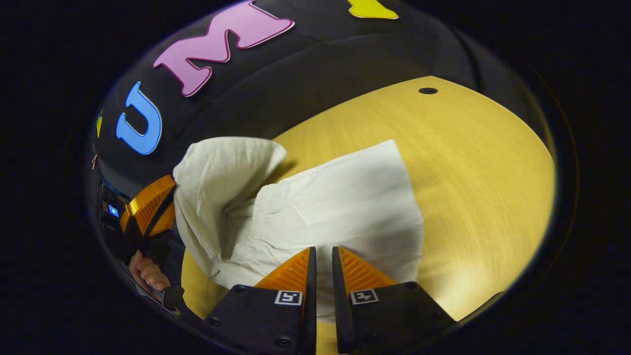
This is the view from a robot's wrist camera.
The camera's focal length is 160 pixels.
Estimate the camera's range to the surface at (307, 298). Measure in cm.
7.0 cm
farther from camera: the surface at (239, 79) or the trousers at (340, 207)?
the surface at (239, 79)
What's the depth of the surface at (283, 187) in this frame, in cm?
27.6 cm
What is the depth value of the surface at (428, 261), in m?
0.113 m
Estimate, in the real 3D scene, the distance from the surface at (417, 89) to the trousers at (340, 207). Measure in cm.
43.6 cm
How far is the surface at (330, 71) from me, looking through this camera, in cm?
33.6 cm
